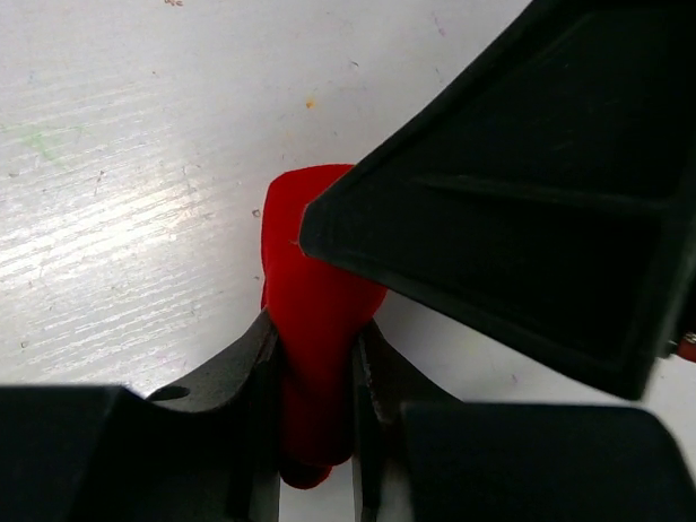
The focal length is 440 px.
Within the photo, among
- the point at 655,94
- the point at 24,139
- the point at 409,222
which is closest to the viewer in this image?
the point at 655,94

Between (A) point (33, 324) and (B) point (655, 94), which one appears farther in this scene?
(A) point (33, 324)

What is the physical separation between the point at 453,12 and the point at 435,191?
11.5 cm

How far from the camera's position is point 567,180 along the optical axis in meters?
0.07

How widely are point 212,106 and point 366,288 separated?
0.281ft

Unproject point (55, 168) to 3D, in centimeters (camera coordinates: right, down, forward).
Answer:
(-9.6, -3.0, 14.2)

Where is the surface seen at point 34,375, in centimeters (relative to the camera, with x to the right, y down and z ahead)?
(-10.5, 3.8, 14.4)

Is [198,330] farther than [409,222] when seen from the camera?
Yes

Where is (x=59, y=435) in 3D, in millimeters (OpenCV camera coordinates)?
(-21, 13, 31)

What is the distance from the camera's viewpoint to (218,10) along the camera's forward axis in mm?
149

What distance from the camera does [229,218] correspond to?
15.4cm

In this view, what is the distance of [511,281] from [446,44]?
124 millimetres

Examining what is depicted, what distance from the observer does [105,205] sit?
0.15 meters

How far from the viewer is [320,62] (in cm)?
15.7

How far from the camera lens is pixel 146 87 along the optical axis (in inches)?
5.74

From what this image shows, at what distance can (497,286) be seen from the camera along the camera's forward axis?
3.07 inches

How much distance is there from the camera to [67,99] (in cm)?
14.1

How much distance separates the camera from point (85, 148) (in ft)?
0.47

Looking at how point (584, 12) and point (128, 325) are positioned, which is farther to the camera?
point (128, 325)

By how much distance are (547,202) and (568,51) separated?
2.6 centimetres

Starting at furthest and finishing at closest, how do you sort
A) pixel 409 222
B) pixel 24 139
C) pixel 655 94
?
pixel 24 139 > pixel 409 222 > pixel 655 94

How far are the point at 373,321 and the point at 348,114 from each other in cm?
7.9

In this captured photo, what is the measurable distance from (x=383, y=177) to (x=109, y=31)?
114 millimetres
